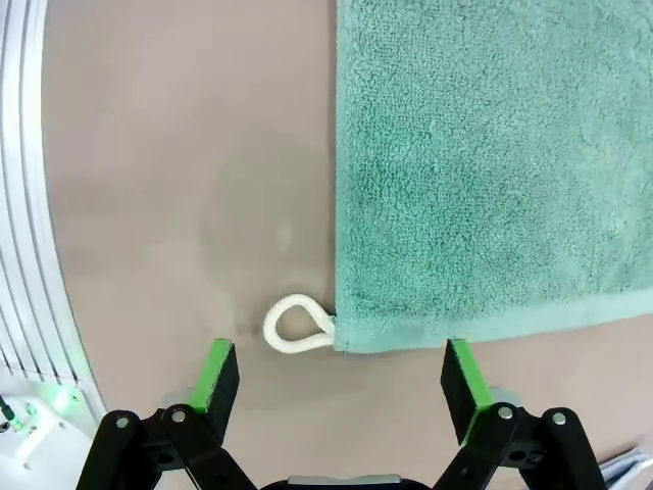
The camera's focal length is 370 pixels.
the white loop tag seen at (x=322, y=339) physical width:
2.8cm
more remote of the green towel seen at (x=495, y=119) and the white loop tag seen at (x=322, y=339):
The white loop tag
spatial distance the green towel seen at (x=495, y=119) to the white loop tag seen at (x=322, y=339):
11.7cm
